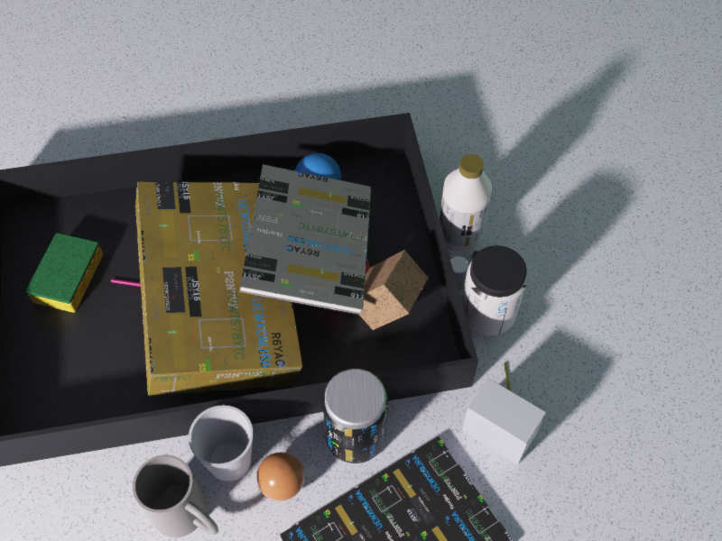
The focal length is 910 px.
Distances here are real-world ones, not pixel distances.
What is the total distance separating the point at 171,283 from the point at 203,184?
6.51 inches

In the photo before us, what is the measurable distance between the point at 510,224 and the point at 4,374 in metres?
0.71

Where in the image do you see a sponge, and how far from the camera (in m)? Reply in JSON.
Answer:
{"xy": [65, 272], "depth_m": 1.214}

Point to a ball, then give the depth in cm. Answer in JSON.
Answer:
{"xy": [281, 476], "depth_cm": 104.7}

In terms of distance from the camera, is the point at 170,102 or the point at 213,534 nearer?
the point at 213,534

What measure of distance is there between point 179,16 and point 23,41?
254mm

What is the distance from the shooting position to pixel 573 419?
114.2 cm

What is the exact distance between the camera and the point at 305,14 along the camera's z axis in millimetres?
1513

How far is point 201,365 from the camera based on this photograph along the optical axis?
42.67 inches

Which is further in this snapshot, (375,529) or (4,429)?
(4,429)

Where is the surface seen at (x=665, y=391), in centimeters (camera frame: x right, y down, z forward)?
(38.8, 15.5, 116.2)

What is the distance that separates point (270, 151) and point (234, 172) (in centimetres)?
6.7

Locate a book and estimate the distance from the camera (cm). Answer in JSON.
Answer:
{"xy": [308, 241], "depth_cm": 117.0}

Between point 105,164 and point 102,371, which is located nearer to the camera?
point 102,371

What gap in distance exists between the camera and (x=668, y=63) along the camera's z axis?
1.46 meters

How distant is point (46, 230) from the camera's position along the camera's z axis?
1285mm

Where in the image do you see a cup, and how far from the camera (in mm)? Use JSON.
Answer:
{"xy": [222, 442], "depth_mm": 1118}

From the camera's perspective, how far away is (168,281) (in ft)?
3.72

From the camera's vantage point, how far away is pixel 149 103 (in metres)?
1.41

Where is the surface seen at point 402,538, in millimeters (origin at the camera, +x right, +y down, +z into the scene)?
(49, 310, 1054)

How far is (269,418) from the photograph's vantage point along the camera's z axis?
1.13m
